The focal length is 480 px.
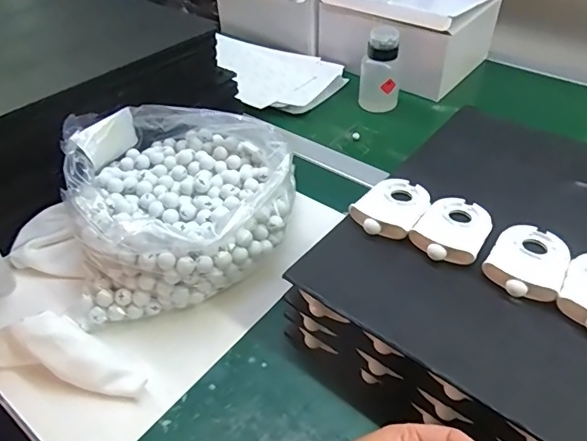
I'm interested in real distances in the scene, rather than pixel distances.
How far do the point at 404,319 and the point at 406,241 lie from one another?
0.273 feet

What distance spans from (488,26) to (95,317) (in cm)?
74.1

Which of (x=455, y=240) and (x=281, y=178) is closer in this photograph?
(x=455, y=240)

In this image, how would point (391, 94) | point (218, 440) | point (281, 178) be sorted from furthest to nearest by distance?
1. point (391, 94)
2. point (281, 178)
3. point (218, 440)

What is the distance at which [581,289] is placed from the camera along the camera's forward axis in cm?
37.9

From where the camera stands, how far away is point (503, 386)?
0.331m

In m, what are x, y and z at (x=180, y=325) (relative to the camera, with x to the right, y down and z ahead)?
(-0.109, 0.102, 0.467)

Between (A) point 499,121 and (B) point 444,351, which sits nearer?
(B) point 444,351

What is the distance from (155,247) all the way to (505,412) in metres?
0.299

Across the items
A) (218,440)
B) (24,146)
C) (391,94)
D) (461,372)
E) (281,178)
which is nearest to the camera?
(461,372)

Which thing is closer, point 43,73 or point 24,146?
point 24,146

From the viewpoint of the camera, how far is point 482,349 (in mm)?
354

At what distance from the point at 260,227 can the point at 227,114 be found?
0.132 meters

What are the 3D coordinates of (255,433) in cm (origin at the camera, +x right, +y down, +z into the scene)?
(-3.1, 17.5, 39.5)

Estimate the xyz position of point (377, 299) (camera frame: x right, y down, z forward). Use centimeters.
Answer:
(6.8, 6.4, 38.9)

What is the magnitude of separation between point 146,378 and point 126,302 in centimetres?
7.5

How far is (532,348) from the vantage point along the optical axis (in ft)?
1.167

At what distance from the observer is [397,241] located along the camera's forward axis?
1.421ft

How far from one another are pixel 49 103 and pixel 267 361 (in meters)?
0.353

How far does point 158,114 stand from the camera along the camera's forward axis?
0.542 m

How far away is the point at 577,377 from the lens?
338 millimetres

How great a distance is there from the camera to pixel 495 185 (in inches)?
19.09

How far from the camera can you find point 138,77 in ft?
1.942
